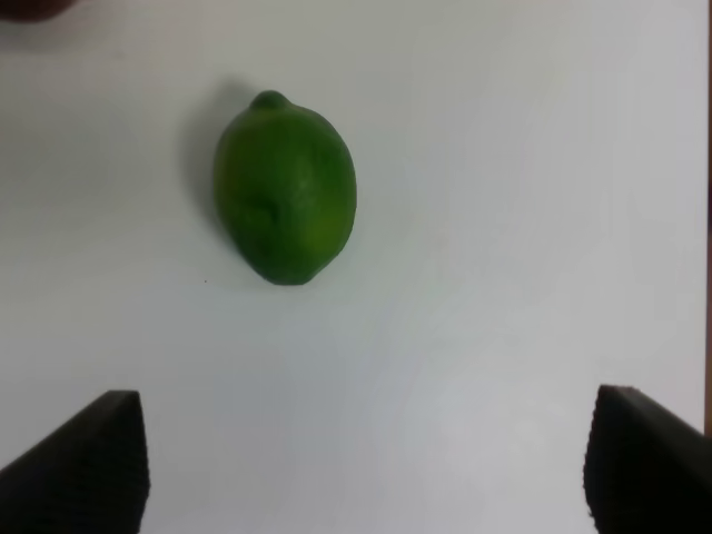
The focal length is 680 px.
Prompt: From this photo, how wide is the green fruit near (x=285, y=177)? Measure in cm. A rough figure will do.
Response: 7 centimetres

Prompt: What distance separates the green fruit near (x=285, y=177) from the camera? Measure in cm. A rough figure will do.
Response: 29 centimetres

